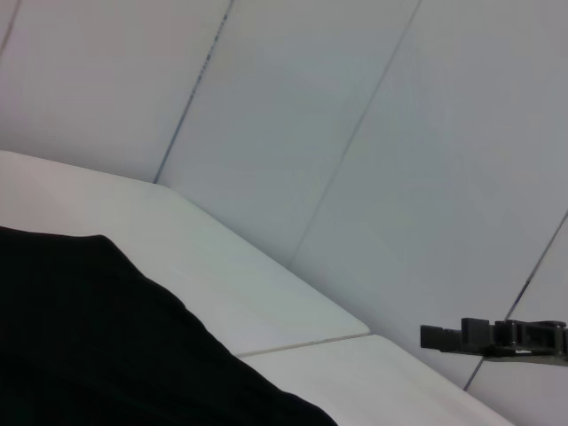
Question: Which has the lower depth value, the spot at pixel (x=117, y=385) or the spot at pixel (x=428, y=130)?
Answer: the spot at pixel (x=117, y=385)

Question: Which has the lower depth value, the spot at pixel (x=252, y=122) or the spot at pixel (x=412, y=80)?
Answer: the spot at pixel (x=412, y=80)

Question: Which has the lower depth value, the spot at pixel (x=272, y=67) or the spot at pixel (x=222, y=281)?
Answer: the spot at pixel (x=222, y=281)

